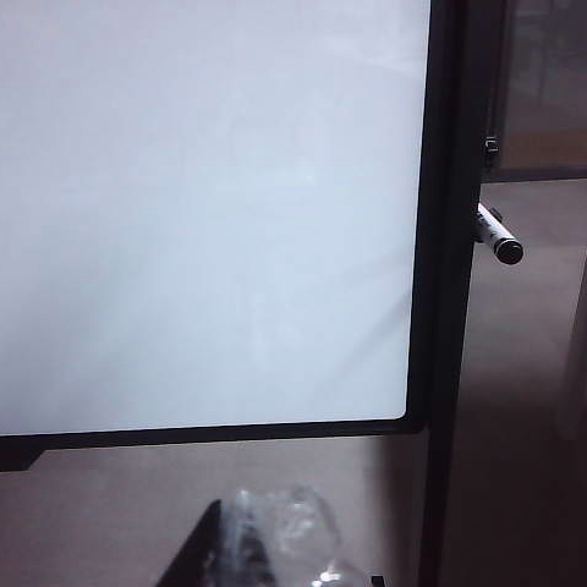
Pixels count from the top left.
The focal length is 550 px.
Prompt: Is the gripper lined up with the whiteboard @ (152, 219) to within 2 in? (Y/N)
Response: N

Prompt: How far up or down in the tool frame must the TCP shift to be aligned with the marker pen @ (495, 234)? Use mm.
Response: It's 73 mm down.

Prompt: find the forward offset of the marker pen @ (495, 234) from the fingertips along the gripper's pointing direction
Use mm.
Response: I'd say 264 mm.

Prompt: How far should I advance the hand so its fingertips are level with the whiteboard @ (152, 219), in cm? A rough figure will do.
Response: 30 cm forward.

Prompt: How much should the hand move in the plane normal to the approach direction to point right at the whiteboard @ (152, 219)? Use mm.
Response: The gripper should go 89 mm left and 79 mm down.

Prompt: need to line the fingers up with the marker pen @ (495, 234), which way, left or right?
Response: I'm going with right.

